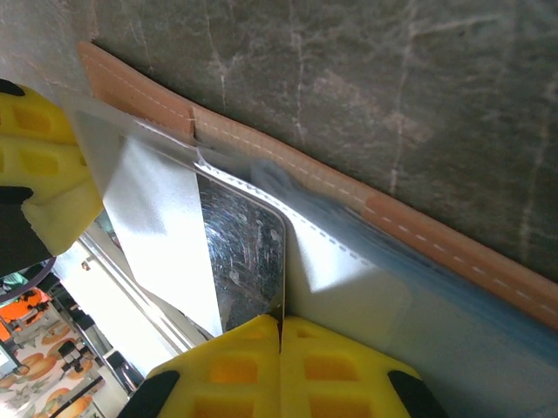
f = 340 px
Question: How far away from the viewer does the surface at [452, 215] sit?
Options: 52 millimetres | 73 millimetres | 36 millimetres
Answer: 52 millimetres

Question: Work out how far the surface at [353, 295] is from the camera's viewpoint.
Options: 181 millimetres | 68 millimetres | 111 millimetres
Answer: 68 millimetres

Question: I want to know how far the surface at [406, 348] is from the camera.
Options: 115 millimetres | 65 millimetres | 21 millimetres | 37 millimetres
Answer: 65 millimetres

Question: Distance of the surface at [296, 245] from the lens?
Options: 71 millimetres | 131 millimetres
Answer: 71 millimetres

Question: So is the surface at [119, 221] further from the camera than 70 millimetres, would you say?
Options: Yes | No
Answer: Yes

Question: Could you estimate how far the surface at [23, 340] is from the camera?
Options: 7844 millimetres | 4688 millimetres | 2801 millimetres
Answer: 2801 millimetres

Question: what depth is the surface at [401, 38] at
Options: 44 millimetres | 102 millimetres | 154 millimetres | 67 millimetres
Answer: 44 millimetres

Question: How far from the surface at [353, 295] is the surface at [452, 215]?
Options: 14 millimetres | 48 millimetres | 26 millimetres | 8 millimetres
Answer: 26 millimetres

